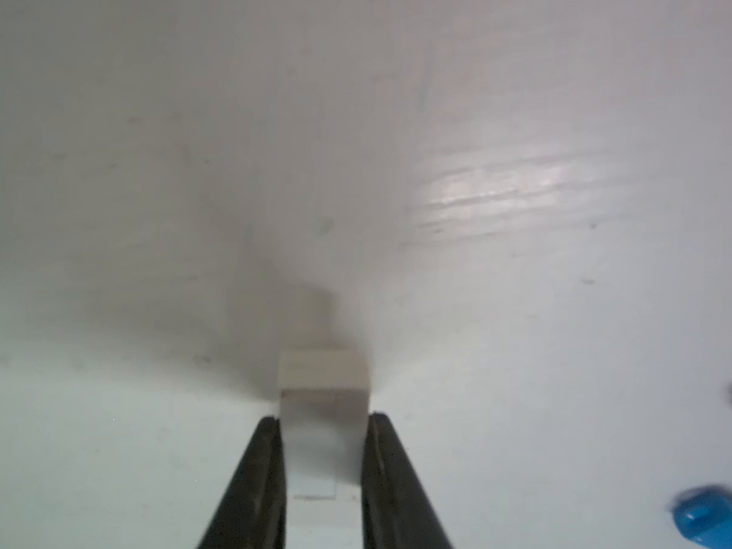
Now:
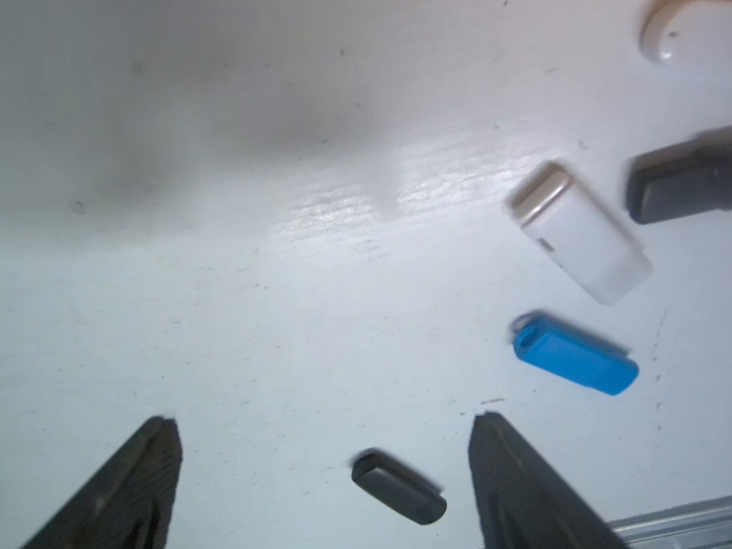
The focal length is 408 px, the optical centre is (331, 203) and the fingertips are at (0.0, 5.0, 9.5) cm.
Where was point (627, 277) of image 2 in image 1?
out of view
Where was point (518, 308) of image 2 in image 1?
[692, 481]
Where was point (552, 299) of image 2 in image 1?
out of view
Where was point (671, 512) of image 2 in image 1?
out of view
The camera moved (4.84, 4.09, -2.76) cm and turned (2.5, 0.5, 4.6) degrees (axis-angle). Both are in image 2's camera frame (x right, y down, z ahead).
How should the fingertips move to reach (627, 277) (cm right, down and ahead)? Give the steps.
Match in image 1: out of view, so can't triangulate
Estimated depth ≈ 13.7 cm
Right of the camera ≈ 10.0 cm
Down from the camera ≈ 2.3 cm
From the fingertips = (right, down, depth) − fingertips = (10.0, 2.3, 13.7) − (0.0, 5.0, 9.5) = (10.0, -2.7, 4.2) cm
Would the fingertips close on that exact spot? no
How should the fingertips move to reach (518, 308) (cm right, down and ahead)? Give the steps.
Match in image 1: (692, 481)
Lens distortion: small
Without the rotation = (692, 481) rotated by (-2.5, -0.5, -4.6) degrees = (719, 475)
Shift in x = 719 − 518 = 201 px
Pixels from centre = 719 − 331 = 388 px
Depth = (focal length × move right − pixels from centre × move ahead) / shift = (408 × 4.84 − 388 × (-2.76)) / 201 = (1974.72 − (-1070.88)) / 201 = 3045.6 / 201 = 15.2 cm
Right of the camera ≈ 6.9 cm
Down from the camera ≈ 3.6 cm
From the fingertips = (right, down, depth) − fingertips = (6.9, 3.6, 15.2) − (0.0, 5.0, 9.5) = (6.9, -1.4, 5.7) cm
Would the fingertips close on that exact spot? no
